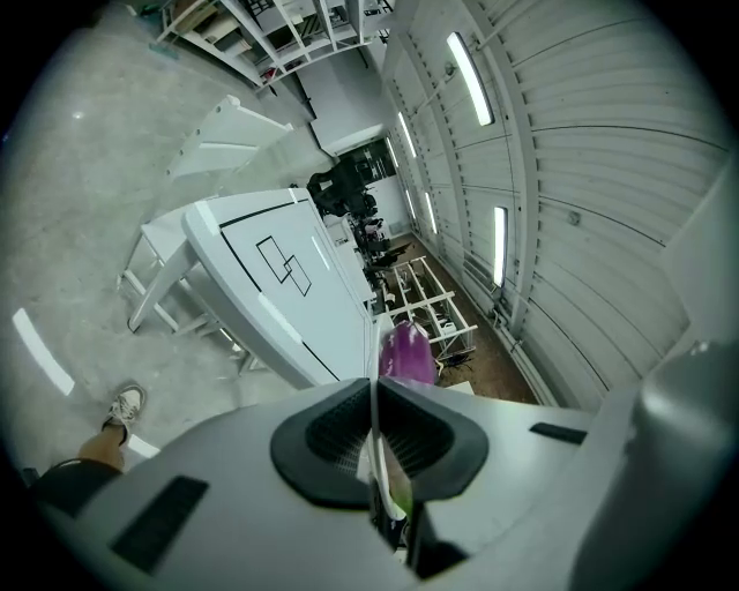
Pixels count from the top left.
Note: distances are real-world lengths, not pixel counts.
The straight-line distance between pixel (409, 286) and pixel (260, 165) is 3.84 m.
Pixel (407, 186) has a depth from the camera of 4.40 m.
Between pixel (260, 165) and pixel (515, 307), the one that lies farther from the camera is pixel (515, 307).
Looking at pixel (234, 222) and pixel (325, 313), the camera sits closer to pixel (234, 222).
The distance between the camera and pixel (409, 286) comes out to 4.36 m.
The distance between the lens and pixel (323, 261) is 0.60 m.
